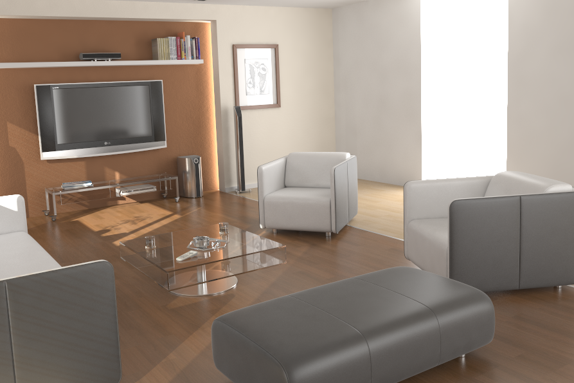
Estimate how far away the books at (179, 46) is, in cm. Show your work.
Opposite edges: (178, 36), (179, 59)
True span ≈ 29.8 cm
Span in pixels = √((179 − 178)² + (59 − 36)²) = 23 px
Focal length ≈ 570 px
Depth = focal length × true span / span in pixels = 570 × 29.8 / 23 = 738.5 cm
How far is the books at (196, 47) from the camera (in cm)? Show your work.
Opposite edges: (195, 37), (196, 58)
True span ≈ 29.1 cm
Span in pixels = √((196 − 195)² + (58 − 37)²) = 21 px
Depth = focal length × true span / span in pixels = 570 × 29.1 / 21 = 789.9 cm
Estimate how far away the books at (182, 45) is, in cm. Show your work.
Opposite edges: (181, 32), (183, 59)
True span ≈ 36.0 cm
Span in pixels = √((183 − 181)² + (59 − 32)²) = 27 px
Depth = focal length × true span / span in pixels = 570 × 36.0 / 27 = 760.0 cm
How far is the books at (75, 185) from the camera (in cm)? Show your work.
Opposite edges: (61, 186), (92, 183)
True span ≈ 36.7 cm
Span in pixels = √((92 − 61)² + (186 − 183)²) = 31 px
Depth = focal length × true span / span in pixels = 570 × 36.7 / 31 = 674.8 cm
